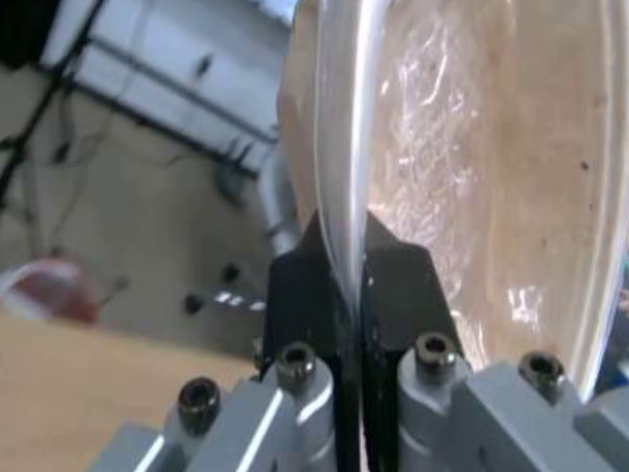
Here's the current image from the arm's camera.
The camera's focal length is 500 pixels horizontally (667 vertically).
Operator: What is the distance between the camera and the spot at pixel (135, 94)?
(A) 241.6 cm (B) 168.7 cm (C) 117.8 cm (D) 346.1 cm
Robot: (A) 241.6 cm
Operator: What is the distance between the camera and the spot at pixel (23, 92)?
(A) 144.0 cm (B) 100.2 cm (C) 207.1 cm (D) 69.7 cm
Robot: (C) 207.1 cm
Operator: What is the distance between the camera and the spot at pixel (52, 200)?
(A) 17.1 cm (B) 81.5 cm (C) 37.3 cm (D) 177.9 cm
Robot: (D) 177.9 cm
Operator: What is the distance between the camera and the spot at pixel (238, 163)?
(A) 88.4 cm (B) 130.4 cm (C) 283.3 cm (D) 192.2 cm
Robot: (C) 283.3 cm
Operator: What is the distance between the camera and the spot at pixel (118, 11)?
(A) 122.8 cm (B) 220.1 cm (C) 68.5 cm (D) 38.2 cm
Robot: (B) 220.1 cm
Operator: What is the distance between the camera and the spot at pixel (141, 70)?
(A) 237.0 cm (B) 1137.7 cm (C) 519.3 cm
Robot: (A) 237.0 cm
